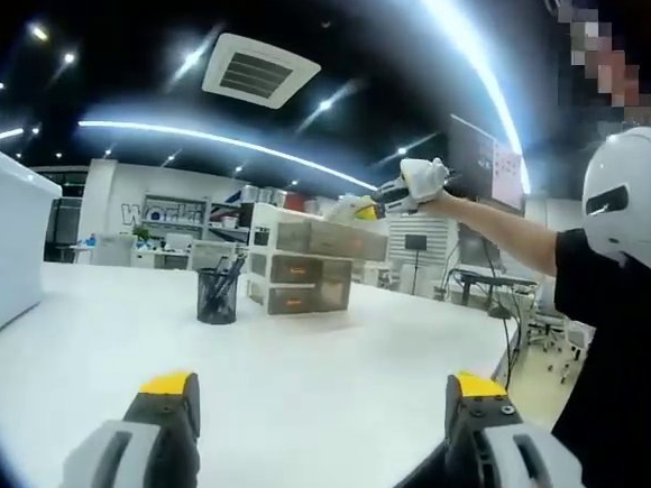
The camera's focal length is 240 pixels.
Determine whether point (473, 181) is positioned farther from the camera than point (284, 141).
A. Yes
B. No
B
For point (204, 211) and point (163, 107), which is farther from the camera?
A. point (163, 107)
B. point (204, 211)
B
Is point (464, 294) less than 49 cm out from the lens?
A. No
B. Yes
A
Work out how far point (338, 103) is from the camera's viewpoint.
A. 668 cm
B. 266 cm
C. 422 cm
B
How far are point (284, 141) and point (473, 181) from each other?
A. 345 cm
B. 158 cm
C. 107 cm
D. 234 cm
A
